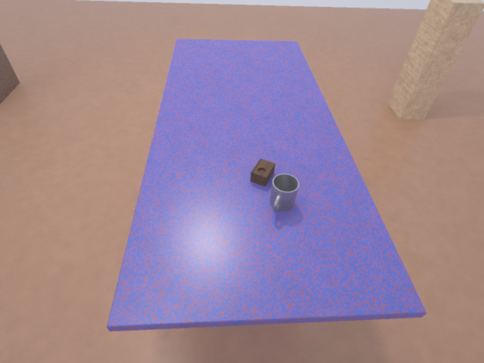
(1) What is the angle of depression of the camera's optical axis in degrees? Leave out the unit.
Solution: 45
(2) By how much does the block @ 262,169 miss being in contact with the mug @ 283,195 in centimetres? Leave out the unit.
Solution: 4.0
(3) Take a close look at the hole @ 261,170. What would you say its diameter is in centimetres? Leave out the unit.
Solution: 2.6
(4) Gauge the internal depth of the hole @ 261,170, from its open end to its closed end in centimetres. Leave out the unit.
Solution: 0.8
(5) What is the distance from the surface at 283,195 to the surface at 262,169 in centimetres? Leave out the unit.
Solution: 15.4
